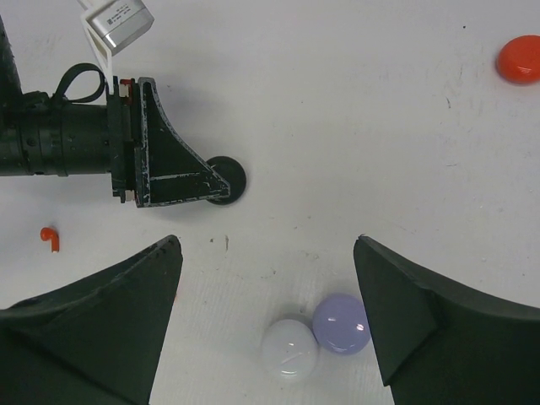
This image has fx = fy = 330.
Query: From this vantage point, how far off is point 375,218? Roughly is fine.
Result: 12 inches
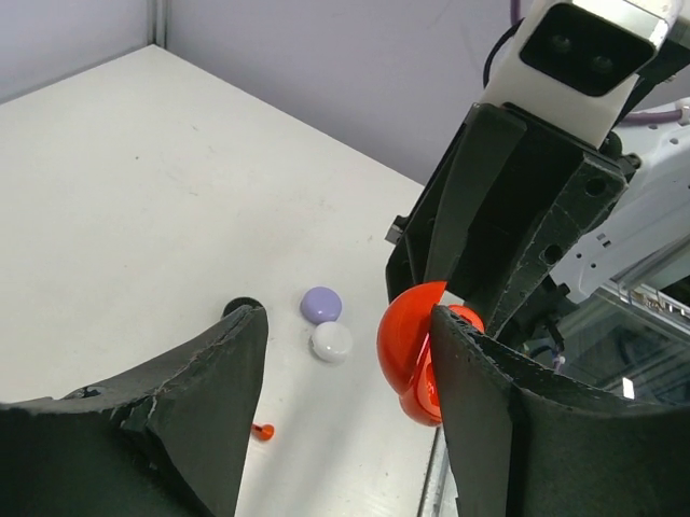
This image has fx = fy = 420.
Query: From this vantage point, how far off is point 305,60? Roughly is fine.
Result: 30 inches
